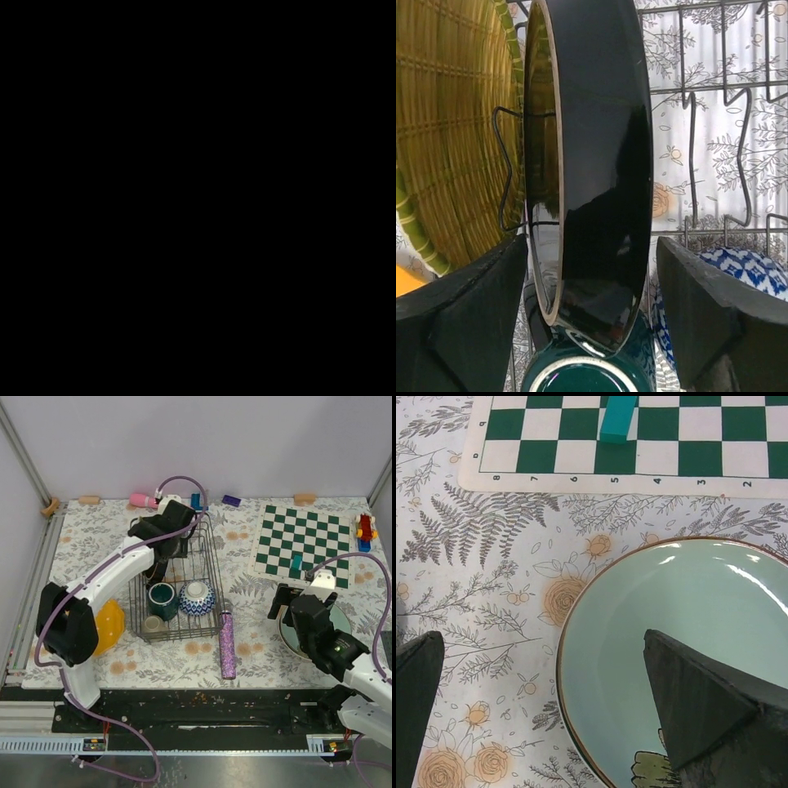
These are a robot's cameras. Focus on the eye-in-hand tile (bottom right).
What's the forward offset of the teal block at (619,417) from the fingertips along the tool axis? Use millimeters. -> 250
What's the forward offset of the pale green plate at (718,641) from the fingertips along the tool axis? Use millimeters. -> 65
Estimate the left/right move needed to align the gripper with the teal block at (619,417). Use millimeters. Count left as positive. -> -69
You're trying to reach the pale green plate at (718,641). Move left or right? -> right
